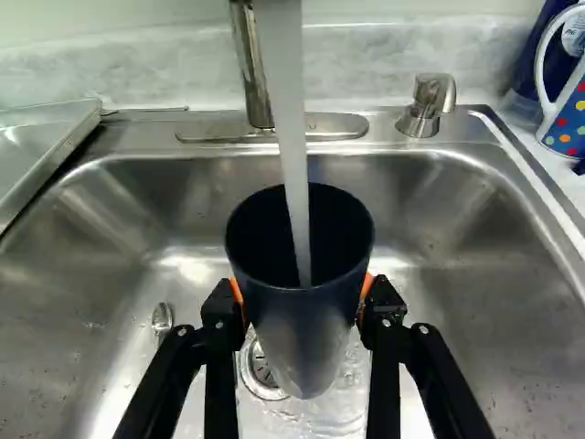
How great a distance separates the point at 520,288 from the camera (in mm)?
214

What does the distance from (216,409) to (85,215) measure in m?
0.338

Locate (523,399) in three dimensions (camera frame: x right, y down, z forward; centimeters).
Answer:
(21.7, 16.7, 20.4)

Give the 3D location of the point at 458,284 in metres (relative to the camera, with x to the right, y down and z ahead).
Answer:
(0.224, 0.079, 0.310)

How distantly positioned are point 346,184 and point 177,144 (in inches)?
9.36

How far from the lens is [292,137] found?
81mm

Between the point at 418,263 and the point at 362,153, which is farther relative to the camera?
the point at 418,263

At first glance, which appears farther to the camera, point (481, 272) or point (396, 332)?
point (481, 272)

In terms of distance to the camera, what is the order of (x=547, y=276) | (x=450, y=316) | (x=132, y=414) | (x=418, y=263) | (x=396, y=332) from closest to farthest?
(x=132, y=414)
(x=396, y=332)
(x=547, y=276)
(x=450, y=316)
(x=418, y=263)

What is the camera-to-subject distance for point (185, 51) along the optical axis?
29.4cm

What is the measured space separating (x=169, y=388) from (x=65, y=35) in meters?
0.487

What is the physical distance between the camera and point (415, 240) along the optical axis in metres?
0.357

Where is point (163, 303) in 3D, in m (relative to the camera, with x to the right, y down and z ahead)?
(-0.234, 0.124, 0.366)

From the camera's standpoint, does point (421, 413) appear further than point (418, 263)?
No

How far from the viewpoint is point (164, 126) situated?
0.317 meters

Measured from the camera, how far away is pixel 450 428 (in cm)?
8.2

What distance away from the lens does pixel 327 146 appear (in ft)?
0.902

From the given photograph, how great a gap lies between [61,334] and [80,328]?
0.021 meters

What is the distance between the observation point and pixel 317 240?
16.0 cm

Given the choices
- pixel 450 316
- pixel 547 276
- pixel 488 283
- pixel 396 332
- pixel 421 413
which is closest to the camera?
pixel 396 332

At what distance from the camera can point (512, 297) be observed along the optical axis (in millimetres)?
223

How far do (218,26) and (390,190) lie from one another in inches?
12.56

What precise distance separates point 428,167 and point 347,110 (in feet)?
0.471
